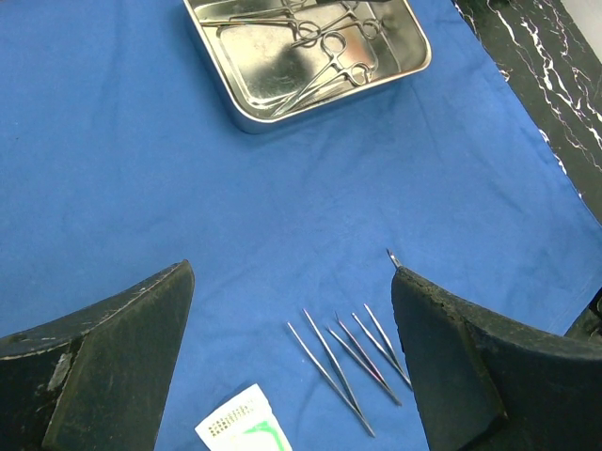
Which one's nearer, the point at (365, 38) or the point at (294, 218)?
The point at (294, 218).

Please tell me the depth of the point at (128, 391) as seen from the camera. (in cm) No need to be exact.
9cm.

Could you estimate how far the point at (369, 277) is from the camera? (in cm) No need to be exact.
37cm.

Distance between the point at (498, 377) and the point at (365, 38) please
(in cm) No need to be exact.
44cm.

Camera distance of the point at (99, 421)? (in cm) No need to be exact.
8cm.

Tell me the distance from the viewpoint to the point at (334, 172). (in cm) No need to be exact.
38cm.

